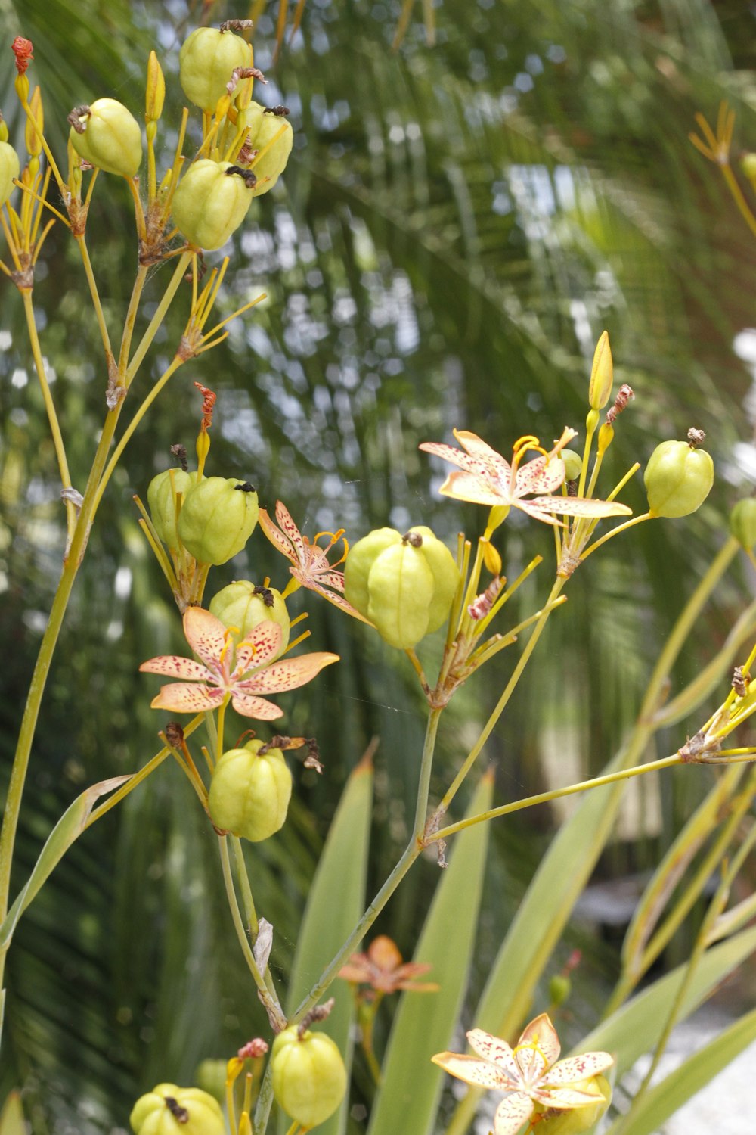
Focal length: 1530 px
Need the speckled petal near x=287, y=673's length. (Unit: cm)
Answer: Somewhere around 2.5cm.
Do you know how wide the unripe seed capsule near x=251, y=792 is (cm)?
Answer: Approximately 1.8cm.
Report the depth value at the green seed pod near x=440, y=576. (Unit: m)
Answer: Depth: 0.346m.
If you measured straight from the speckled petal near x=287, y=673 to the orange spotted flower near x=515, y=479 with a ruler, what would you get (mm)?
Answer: Roughly 75mm.
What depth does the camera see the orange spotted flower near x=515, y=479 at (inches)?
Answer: Approximately 15.0in.
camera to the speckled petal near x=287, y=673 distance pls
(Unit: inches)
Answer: I'd estimate 14.2in.
